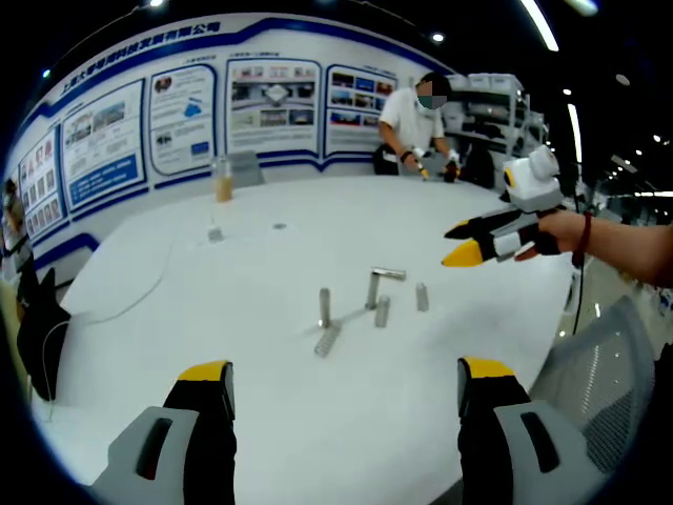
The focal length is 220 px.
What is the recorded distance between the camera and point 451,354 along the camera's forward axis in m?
0.24

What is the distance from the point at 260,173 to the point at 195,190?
2.428 ft

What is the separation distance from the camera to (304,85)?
5.683ft

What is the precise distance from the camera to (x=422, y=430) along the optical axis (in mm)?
158

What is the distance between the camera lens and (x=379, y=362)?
0.23 m

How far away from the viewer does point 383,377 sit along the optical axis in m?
0.22

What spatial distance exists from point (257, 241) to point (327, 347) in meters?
0.33

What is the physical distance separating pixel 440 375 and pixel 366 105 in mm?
2715

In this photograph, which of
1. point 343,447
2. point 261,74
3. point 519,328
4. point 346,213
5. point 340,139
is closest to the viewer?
point 343,447

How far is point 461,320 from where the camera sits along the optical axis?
0.953 ft

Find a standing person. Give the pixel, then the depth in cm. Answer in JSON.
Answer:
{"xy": [412, 126], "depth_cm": 134.0}

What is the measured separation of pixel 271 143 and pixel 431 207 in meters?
1.79

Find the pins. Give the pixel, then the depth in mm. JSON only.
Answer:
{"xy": [324, 305], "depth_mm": 259}

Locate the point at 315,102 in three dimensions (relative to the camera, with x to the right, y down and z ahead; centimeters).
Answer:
(-26.4, -159.6, 188.8)

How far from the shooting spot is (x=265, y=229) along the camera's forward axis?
1.776ft

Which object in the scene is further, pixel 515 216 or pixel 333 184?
pixel 333 184

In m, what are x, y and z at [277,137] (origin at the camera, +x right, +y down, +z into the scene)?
(-0.635, -1.184, 1.905)

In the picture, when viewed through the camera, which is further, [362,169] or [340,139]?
[362,169]

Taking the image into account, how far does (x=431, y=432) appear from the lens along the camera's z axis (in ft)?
0.51
